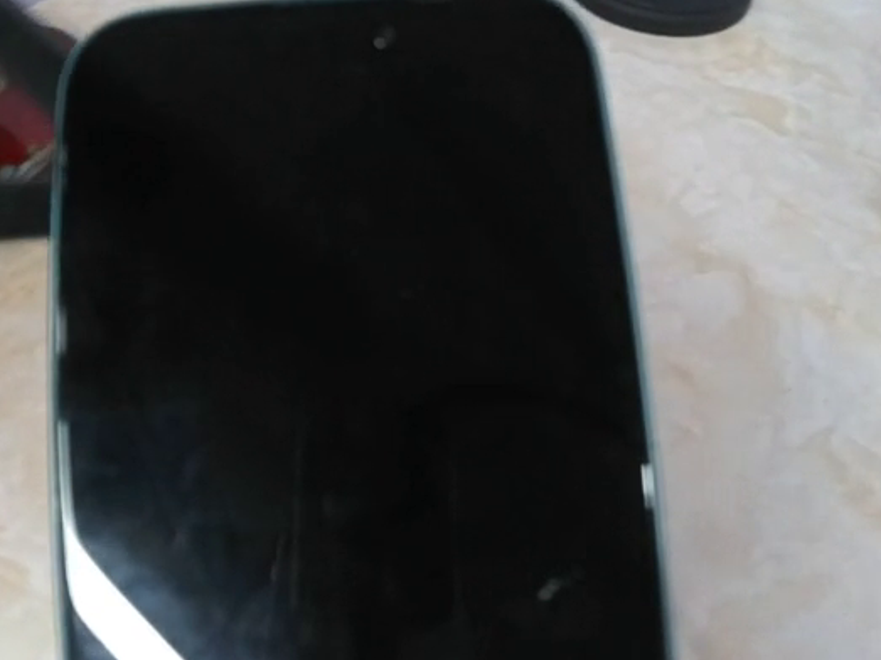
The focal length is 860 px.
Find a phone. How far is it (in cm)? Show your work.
Position in the image: (354, 450)
Opposite edges: (56, 353), (635, 338)
Size in the image = √((635 - 56)² + (353 - 338)²) = 579 px
True size ≈ 6.7 cm
Distance from the camera = focal length × true size / size in the image = 860 × 6.7 / 579 = 10.0 cm
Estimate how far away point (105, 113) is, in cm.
10.5
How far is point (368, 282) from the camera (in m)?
0.100
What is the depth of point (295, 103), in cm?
10.5
